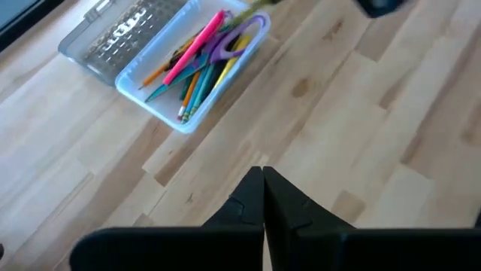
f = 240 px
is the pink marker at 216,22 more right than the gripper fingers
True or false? false
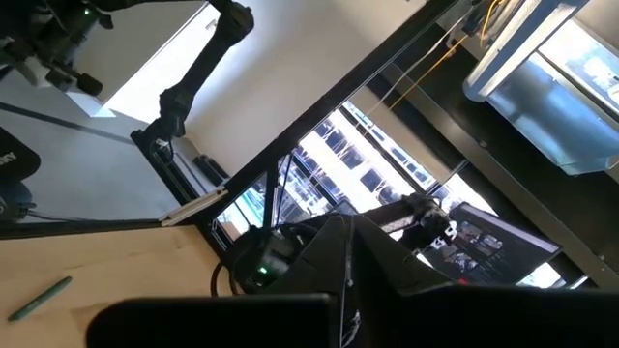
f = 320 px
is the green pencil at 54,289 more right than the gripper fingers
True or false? false
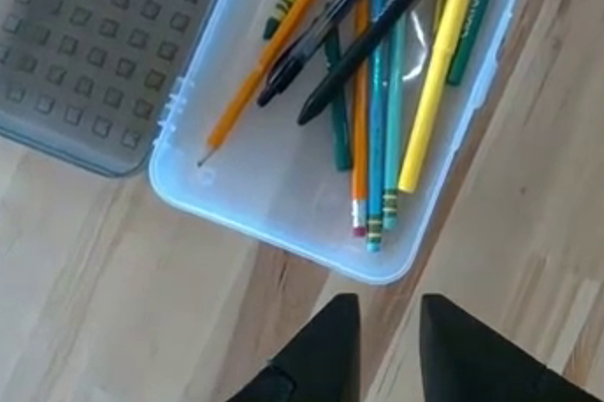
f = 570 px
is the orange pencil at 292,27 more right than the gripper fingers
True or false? false
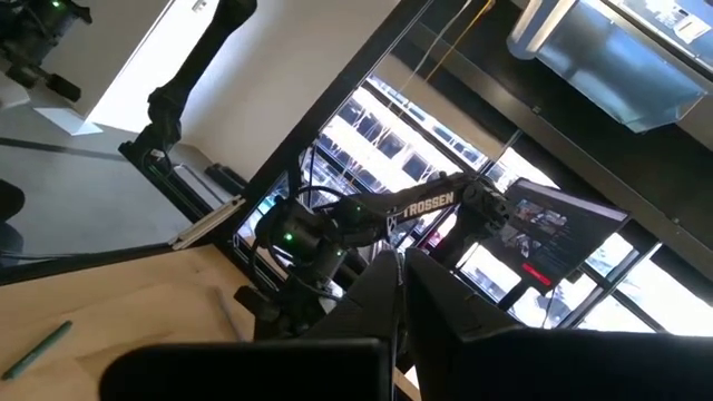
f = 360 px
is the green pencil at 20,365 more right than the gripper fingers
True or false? false
